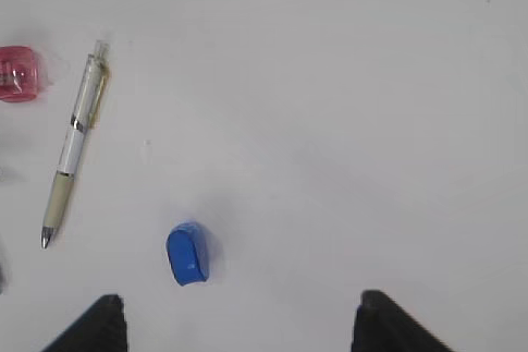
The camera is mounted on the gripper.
**If the blue sharpener seen at x=187, y=255 tows the pink sharpener seen at x=7, y=71 behind it, which way is the pair heading in the image, right or left?**
Right.

**From the point of view of a person staring straight into this camera, is the pink sharpener seen at x=7, y=71 toward their left or right?**
Right.

